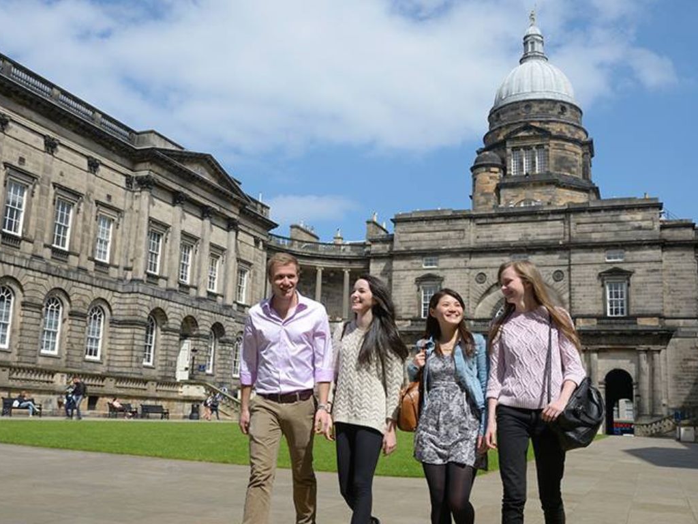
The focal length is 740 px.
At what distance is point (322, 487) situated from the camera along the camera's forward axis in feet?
32.5

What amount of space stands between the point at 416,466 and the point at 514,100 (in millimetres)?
50880

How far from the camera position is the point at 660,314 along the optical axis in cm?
4396

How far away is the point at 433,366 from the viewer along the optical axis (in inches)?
214

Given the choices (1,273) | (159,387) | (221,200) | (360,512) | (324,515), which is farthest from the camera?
(221,200)

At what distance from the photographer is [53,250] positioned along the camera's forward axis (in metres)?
31.4

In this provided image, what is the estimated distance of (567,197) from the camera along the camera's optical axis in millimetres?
53421

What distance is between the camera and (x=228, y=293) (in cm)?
4223

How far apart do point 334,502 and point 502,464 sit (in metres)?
3.76

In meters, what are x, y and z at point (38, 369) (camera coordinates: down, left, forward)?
(4.23, 12.23, 28.92)

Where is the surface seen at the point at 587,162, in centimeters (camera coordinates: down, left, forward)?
(-756, -1802, 5674)

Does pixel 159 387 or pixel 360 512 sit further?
pixel 159 387

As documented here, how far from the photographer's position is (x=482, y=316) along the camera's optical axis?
48037mm

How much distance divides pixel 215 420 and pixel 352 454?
3050cm

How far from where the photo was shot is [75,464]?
1098 centimetres

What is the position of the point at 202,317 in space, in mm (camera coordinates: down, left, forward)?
(3003, 7906, 39921)

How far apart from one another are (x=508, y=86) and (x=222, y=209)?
30528mm

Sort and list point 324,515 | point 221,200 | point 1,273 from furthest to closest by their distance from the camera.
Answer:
point 221,200
point 1,273
point 324,515

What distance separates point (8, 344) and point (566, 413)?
28.0 metres

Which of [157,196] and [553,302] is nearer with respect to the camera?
[553,302]

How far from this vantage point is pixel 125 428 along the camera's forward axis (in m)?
21.1

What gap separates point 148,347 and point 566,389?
33375mm

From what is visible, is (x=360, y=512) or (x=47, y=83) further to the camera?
(x=47, y=83)
